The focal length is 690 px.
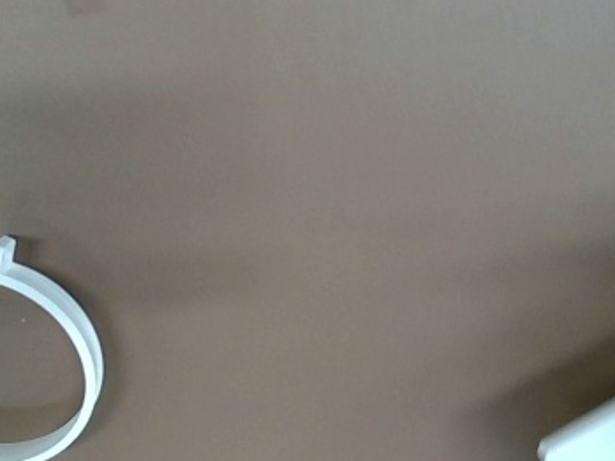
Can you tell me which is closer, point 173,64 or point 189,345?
point 173,64

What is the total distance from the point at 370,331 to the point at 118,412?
19.5 cm

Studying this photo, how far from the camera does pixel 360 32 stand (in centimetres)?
42.7

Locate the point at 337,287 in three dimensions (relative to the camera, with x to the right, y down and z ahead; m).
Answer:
(0.021, 0.040, 0.476)

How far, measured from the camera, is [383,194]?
1.504 feet

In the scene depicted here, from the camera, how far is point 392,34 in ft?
1.406

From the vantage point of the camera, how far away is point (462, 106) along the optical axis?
0.445 meters

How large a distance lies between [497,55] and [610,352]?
0.237 metres

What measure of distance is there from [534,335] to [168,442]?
284 mm

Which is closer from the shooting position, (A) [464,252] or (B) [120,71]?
(B) [120,71]

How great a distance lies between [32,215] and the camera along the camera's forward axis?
1.466 ft

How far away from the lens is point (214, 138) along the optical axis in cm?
44.0

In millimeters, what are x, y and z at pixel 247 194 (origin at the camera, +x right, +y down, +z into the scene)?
(-40, -23, 452)

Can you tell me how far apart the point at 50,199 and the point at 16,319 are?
92 mm

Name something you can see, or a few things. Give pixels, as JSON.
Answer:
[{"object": "white half-ring clip", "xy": [94, 368]}]

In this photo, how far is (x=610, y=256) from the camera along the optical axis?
48.2 centimetres

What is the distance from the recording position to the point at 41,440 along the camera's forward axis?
0.492m

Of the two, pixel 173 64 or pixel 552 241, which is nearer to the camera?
pixel 173 64
